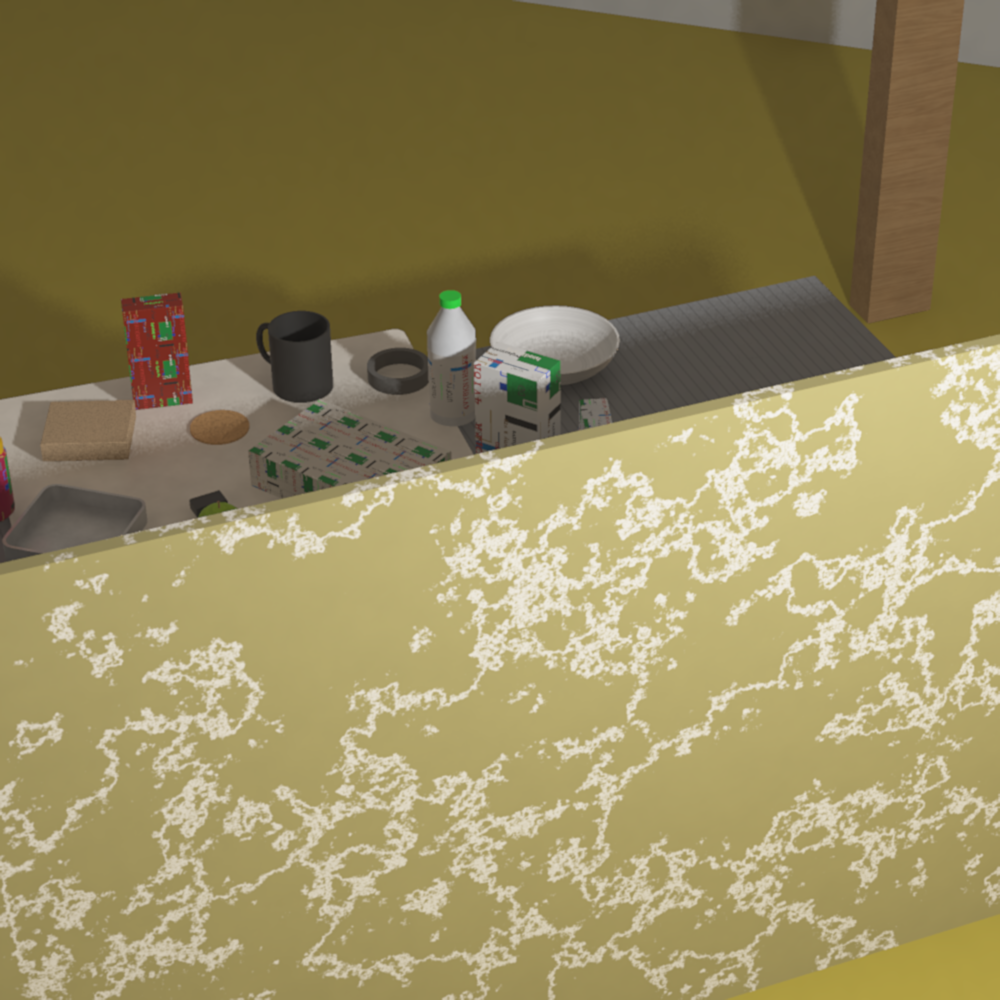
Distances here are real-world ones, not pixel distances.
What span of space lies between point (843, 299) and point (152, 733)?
258.4 cm

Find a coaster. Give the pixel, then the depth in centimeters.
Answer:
(219, 427), 335.7 centimeters

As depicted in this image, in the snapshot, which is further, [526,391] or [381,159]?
[381,159]

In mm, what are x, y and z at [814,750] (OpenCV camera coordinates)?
(418, 333, 3114)

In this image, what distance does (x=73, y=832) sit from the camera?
271.5 centimetres

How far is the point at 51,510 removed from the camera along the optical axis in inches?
125.90

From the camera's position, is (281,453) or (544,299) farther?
(544,299)

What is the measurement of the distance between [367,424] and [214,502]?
242 millimetres

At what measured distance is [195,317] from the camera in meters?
4.87

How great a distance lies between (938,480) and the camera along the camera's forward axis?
292.1 centimetres

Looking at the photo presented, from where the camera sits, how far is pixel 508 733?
9.471ft

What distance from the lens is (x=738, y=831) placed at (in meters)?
3.15

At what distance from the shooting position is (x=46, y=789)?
2.67m

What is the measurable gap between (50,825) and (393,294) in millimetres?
2404

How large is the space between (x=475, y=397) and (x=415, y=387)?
0.21 metres

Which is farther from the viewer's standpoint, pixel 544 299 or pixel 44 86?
pixel 44 86

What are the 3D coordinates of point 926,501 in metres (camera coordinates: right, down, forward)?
(0.534, 0.002, 2.934)

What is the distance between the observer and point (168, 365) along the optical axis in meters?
3.37
